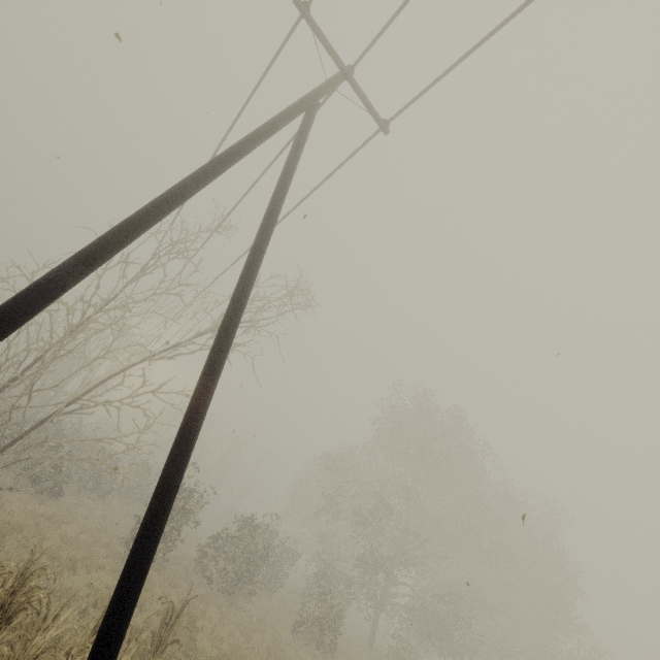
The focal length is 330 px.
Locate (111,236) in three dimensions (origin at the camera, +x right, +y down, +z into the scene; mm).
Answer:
(-2534, -1084, 3834)

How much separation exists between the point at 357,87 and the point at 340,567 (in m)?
24.6

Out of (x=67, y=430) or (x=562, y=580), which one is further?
(x=562, y=580)

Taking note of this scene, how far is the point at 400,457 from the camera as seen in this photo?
25.2m

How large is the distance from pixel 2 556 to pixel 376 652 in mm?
21615

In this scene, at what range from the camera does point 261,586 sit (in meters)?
22.3

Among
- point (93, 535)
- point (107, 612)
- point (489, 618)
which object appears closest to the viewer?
point (107, 612)

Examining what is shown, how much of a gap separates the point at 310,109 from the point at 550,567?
3054 cm

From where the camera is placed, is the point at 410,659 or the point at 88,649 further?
the point at 410,659

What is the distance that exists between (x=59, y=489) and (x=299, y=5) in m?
20.9

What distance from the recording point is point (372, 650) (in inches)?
833

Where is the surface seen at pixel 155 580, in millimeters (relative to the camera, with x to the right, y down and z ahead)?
(-6861, 9816, 12953)

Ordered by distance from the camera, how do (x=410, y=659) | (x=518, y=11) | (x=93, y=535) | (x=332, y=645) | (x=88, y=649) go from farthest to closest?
(x=410, y=659)
(x=332, y=645)
(x=93, y=535)
(x=88, y=649)
(x=518, y=11)

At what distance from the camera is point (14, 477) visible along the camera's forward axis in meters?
14.5

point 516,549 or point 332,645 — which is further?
point 516,549

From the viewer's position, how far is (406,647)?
1942cm

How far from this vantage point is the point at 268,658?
12141 millimetres

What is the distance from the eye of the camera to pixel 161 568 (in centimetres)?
1427

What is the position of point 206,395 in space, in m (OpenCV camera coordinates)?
(-1.54, 0.82, 4.14)

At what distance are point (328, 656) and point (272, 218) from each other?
19102mm

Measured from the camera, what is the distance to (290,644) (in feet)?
48.5

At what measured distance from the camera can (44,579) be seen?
9.02m

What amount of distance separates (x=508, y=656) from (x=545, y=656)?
7.82ft
